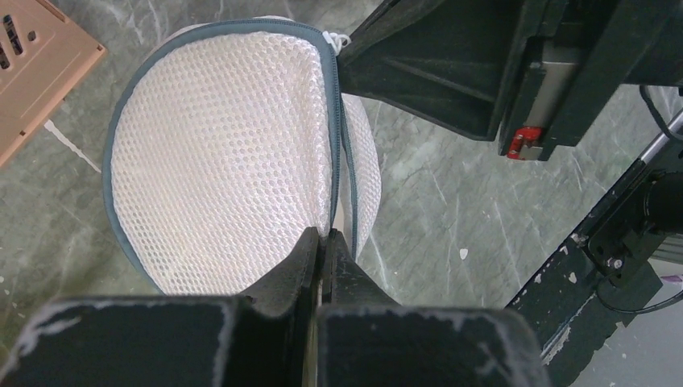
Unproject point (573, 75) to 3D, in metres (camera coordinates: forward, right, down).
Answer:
(0.093, 0.063, -0.032)

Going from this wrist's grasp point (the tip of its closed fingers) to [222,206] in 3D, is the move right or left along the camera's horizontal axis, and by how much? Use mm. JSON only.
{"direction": "left", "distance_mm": 51}

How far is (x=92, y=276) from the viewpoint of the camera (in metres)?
0.260

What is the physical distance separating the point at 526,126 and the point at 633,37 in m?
0.041

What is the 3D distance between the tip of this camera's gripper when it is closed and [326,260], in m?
0.044

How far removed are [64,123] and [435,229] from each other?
30.9 centimetres

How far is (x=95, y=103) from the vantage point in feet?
0.839

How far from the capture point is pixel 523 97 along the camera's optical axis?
0.106 meters

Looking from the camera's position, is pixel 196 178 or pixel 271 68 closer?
pixel 271 68

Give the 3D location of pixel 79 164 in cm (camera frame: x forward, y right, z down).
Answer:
(25.5, -19.4, -2.3)

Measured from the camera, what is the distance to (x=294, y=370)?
0.059 meters

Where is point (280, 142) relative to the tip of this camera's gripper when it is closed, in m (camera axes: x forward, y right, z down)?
(0.004, -0.020, -0.041)

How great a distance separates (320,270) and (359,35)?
94 mm

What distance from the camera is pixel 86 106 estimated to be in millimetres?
254

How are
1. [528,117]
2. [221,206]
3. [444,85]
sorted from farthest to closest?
[221,206]
[444,85]
[528,117]

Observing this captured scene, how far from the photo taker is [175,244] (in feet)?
0.587

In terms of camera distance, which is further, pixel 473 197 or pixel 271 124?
pixel 473 197

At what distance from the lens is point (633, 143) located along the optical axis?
1.202ft

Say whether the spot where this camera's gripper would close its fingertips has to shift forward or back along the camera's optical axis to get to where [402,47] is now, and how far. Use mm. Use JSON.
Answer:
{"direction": "back", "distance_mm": 19}

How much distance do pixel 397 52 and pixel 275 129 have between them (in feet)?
0.199

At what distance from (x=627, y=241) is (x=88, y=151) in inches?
19.76

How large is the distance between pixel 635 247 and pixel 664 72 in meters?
0.359

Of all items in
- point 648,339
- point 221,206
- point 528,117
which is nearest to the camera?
point 528,117

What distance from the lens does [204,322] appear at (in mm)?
33

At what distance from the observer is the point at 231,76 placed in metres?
0.157

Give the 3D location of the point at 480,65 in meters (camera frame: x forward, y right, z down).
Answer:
(0.124, 0.050, -0.046)
